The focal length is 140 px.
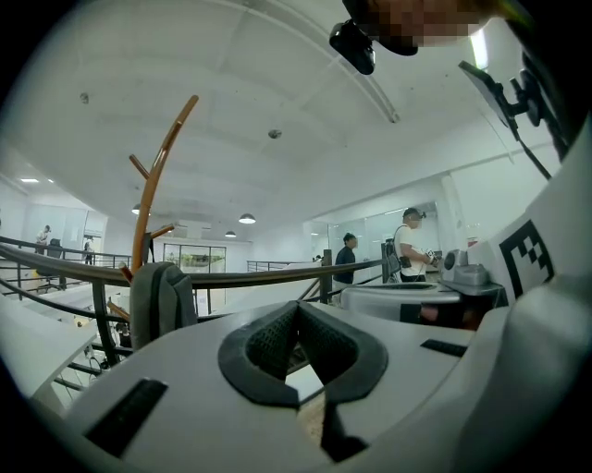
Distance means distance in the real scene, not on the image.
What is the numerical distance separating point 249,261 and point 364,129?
636.3 cm

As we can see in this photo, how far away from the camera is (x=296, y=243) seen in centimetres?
439.4

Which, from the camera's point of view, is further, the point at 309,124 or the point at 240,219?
the point at 240,219

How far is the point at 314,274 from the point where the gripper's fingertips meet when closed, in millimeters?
938

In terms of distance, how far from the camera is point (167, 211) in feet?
16.186

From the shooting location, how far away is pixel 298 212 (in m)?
4.075

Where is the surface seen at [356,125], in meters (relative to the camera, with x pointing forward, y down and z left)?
(2.319, -2.215, -1.246)

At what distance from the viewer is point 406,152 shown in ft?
5.971

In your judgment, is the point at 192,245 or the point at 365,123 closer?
the point at 365,123

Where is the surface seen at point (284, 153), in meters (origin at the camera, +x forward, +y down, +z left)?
(3.241, -1.993, 0.285)

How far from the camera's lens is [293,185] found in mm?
4239

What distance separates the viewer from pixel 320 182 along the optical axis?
3393mm

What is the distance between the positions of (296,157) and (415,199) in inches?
126.53

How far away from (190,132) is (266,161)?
198.3 centimetres

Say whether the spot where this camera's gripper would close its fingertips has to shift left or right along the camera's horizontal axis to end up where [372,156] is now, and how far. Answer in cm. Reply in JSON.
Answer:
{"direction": "right", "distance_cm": 148.0}

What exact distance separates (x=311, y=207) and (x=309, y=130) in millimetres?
1856

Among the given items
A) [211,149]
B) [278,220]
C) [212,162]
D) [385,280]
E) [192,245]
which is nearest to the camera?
[385,280]

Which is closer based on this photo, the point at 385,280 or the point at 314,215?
the point at 385,280

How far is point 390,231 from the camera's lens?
143.39 inches

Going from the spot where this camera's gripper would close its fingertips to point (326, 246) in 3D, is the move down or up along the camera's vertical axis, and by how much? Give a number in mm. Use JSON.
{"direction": "down", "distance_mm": 423}

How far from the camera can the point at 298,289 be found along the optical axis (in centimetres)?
250.7

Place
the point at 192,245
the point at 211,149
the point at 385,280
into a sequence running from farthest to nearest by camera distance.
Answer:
the point at 192,245, the point at 211,149, the point at 385,280

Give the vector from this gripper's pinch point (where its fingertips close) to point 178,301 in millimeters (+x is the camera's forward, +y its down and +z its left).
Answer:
(106, 86, 245)

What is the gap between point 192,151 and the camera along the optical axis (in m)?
2.738

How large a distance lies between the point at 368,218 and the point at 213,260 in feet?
21.867

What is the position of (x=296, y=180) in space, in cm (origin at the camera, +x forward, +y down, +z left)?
(413.2, -160.5, -2.1)

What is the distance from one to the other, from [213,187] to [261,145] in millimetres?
2544
